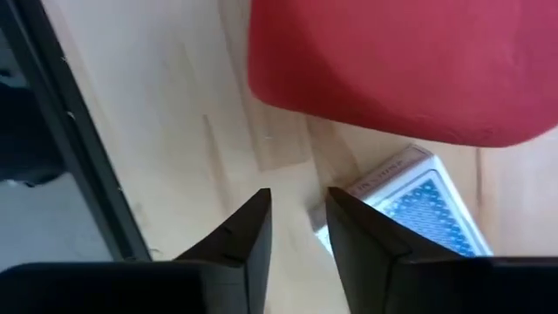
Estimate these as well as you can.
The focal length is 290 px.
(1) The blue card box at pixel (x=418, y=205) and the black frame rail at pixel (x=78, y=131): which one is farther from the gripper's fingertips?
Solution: black frame rail
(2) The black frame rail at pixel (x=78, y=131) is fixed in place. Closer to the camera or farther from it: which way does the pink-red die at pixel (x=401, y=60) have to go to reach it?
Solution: farther
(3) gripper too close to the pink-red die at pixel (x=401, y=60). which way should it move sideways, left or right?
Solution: left
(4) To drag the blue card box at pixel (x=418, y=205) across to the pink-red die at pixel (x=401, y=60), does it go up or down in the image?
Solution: up
